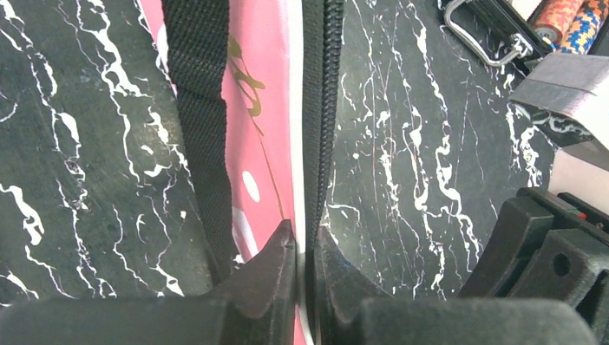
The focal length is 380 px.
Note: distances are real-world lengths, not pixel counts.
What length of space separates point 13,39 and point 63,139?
8.7 cm

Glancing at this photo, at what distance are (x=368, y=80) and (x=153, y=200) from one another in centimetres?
25.3

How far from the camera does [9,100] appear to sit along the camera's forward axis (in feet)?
1.020

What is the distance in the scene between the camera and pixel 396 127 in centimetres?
42.7

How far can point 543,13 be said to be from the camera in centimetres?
44.8

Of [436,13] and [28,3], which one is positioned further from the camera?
[436,13]

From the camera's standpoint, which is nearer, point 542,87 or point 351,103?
point 542,87

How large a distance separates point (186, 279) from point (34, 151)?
17.2 centimetres

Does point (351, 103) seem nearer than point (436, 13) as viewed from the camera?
Yes

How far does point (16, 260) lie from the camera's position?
31.6 centimetres

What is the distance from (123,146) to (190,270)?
0.430 feet

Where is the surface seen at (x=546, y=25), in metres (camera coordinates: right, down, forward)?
(0.286, -0.173, 0.441)

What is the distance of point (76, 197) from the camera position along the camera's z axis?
0.329 meters

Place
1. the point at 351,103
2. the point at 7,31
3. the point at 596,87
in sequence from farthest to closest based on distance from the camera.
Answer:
1. the point at 351,103
2. the point at 7,31
3. the point at 596,87

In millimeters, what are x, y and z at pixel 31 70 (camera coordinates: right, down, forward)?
(-226, -84, 315)

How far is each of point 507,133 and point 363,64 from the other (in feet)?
0.716

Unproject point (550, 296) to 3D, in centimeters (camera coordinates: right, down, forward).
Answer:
(9.1, 4.6, 13.5)

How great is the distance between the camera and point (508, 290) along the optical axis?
0.157m

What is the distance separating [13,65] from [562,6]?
0.567 m

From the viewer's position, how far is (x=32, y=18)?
1.029ft

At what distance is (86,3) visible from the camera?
326 mm

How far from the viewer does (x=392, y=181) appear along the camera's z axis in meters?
0.430

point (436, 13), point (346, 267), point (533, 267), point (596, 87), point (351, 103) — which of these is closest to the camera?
point (346, 267)
